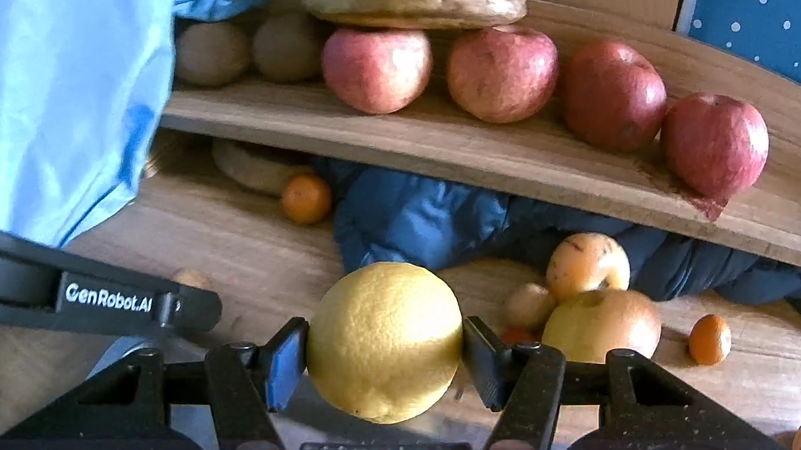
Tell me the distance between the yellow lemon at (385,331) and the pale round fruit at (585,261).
About 0.136 metres, straight-line.
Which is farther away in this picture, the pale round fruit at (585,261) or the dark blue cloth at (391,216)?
The dark blue cloth is further.
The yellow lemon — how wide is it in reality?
Something like 0.046 metres.
